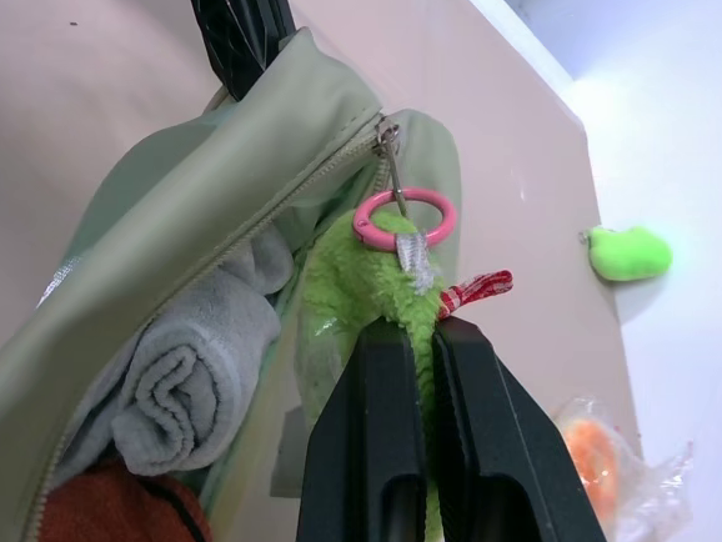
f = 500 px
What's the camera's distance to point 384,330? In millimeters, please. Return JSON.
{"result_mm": 84}
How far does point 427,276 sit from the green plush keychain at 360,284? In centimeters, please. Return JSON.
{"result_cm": 1.5}
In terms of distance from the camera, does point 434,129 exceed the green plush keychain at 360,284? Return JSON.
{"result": true}
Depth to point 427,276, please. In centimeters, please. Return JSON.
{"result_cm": 9.1}
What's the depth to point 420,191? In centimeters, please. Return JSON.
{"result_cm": 10.6}
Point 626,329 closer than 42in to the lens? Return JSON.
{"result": true}
